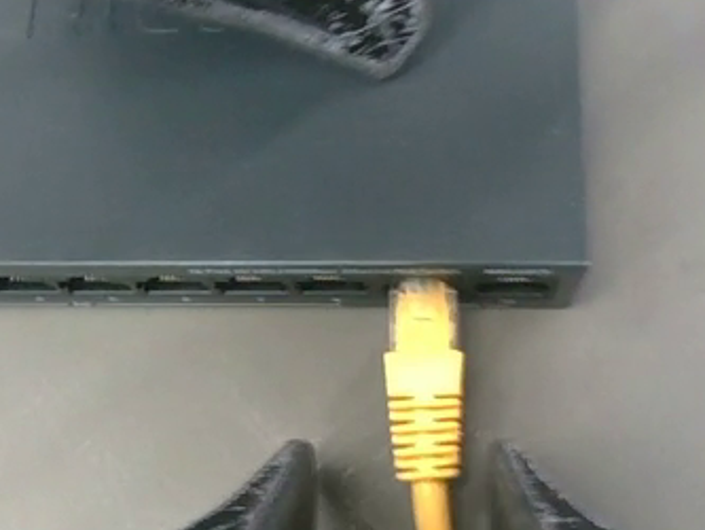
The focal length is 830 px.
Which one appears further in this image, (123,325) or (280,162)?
(123,325)

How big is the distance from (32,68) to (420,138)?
70 millimetres

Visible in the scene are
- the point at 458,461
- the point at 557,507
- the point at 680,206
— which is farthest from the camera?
the point at 680,206

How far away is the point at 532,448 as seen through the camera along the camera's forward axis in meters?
0.15

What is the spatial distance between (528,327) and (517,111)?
0.04 meters

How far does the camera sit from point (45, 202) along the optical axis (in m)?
0.15

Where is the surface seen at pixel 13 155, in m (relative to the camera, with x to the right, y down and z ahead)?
(-0.058, -0.018, 0.151)

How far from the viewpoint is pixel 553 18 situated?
154 millimetres

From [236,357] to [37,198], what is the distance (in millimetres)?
46

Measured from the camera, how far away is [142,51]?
15.5 centimetres

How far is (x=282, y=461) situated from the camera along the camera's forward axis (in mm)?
129

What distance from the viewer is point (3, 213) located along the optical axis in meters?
0.15

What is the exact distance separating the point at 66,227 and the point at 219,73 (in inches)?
1.49

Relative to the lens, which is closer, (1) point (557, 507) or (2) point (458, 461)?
(1) point (557, 507)

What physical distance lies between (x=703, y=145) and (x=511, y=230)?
5.5 centimetres

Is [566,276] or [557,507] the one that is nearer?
[557,507]

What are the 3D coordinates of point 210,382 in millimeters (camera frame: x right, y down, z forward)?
(-27, 23, 163)

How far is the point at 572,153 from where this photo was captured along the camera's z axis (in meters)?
0.14

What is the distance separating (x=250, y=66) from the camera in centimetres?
15.3

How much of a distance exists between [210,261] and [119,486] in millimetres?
50

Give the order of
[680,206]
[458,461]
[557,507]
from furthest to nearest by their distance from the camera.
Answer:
[680,206]
[458,461]
[557,507]

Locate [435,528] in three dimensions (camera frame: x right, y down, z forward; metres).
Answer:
(0.014, 0.046, 0.140)

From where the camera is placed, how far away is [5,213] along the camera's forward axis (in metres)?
0.15
